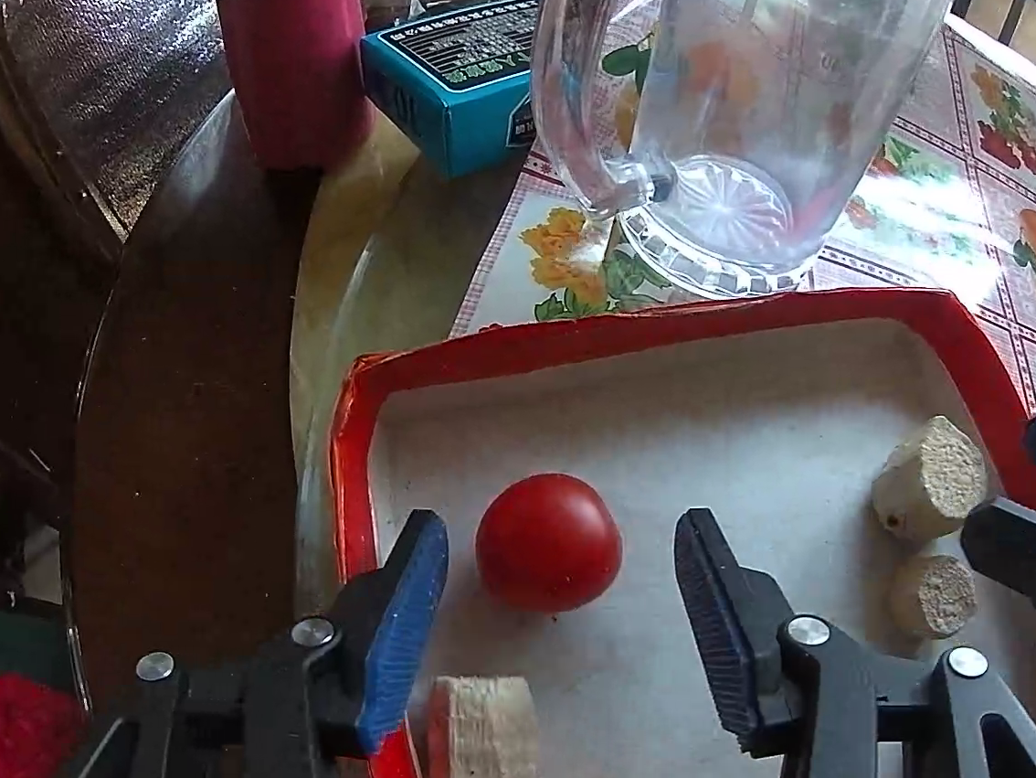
closest to lens, the beige cut chunk at x=483, y=720 or the red-rimmed tray = The beige cut chunk.
lens-to-blue box distance = 19.2 cm.
the red tomato span across = 3.2 cm.
distance camera to the red tomato = 11.5 cm.
